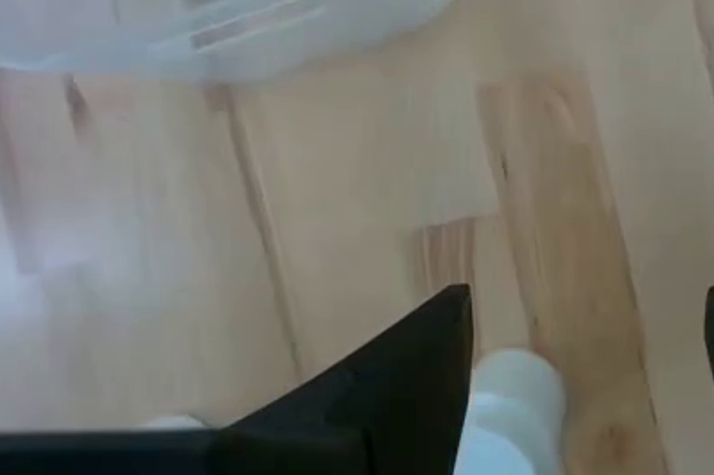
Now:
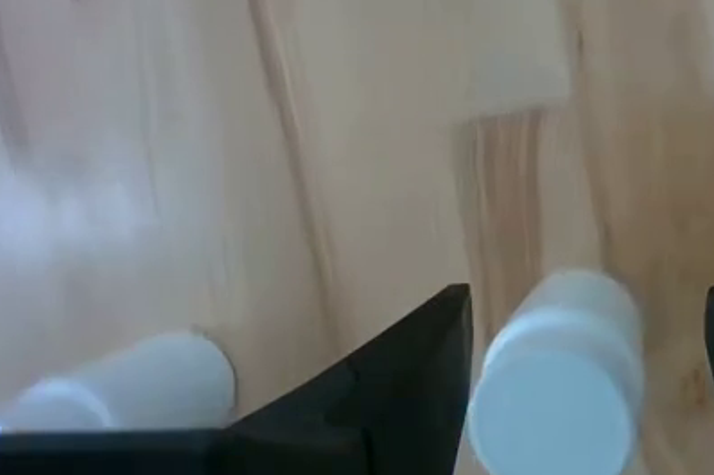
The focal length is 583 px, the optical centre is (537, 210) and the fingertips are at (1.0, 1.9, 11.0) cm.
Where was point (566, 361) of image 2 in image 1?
[490, 438]
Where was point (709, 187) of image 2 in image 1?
[613, 279]
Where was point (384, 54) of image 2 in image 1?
[345, 177]
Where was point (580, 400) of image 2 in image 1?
[500, 468]
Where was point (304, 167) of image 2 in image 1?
[280, 271]
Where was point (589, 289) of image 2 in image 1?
[521, 366]
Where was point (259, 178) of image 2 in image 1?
[241, 280]
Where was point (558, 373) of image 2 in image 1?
[484, 447]
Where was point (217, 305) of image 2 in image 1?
[204, 387]
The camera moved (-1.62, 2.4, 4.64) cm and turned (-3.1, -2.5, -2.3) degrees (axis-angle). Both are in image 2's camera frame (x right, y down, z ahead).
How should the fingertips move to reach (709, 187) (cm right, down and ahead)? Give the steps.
Match in image 1: (613, 279)
Lens distortion: small
Without the rotation = (613, 279) rotated by (3.1, 2.5, 2.3) degrees = (636, 251)
Parallax in x = 636 - 709 = -73 px
Pixels from centre = 636 - 537 = 99 px
Depth = (focal length · move right - pixels from centre · move ahead) / parallax = (583 · (-1.62) - 99 · 4.64) / (-73) = (-944.46 - 459.36) / (-73) = -1403.82 / (-73) = 19.2 cm
Right of the camera = (x - centre x) · depth / focal length = (709 - 537) · 19.2 / 583 = 5.7 cm
Down from the camera = (y - centre y) · depth / focal length = (187 - 210) · 19.2 / 583 = -0.8 cm
From the fingertips = (right, down, depth) - fingertips = (5.7, -0.8, 19.2) - (1.0, 1.9, 11.0) = (4.7, -2.7, 8.2) cm
If I closed now, would that point be between the fingertips? no
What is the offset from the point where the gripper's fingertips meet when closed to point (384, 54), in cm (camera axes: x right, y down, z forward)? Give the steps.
Match in image 1: (345, 177)
Lens distortion: small
Without the rotation = (345, 177) rotated by (3.1, 2.5, 2.3) degrees = (374, 139)
Parallax in y = 139 - 54 = 85 px
Pixels from centre = 139 - 210 = -71 px
Depth = (focal length · move down - pixels from centre · move ahead) / parallax = (583 · 2.4 - (-71) · 4.64) / 85 = (1399.2 - (-329.44)) / 85 = 1728.64 / 85 = 20.3 cm
Right of the camera = (x - centre x) · depth / focal length = (384 - 537) · 20.3 / 583 = -5.3 cm
Down from the camera = (y - centre y) · depth / focal length = (54 - 210) · 20.3 / 583 = -5.4 cm
From the fingertips = (right, down, depth) - fingertips = (-5.3, -5.4, 20.3) - (1.0, 1.9, 11.0) = (-6.3, -7.3, 9.3) cm
If I closed now, would that point be between the fingertips? no
